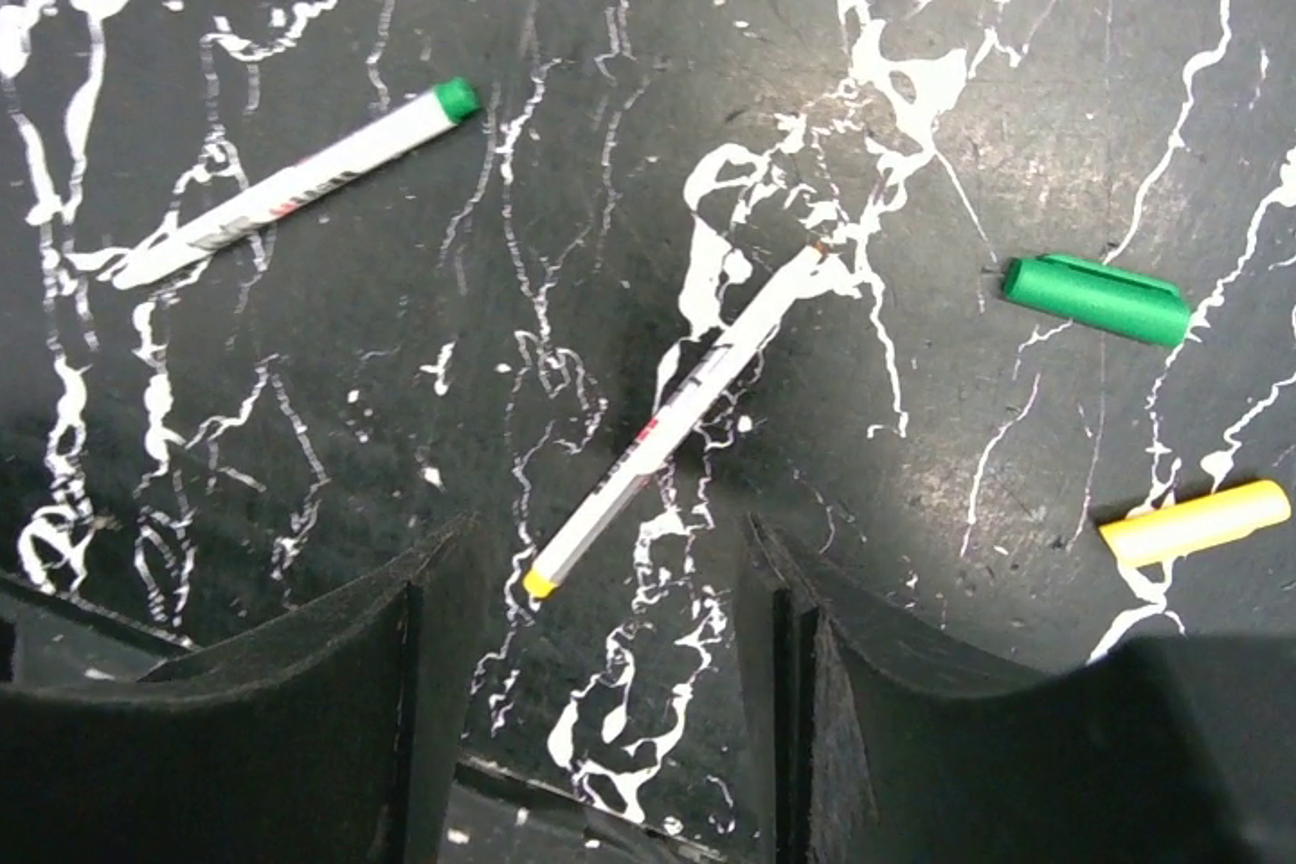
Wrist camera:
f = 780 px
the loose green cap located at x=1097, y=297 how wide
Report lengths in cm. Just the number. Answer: 1.6
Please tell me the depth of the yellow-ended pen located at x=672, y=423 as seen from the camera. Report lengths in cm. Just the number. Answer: 21.4
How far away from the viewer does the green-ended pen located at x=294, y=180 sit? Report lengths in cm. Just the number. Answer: 21.6
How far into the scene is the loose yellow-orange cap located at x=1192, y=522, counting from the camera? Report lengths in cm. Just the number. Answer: 19.8
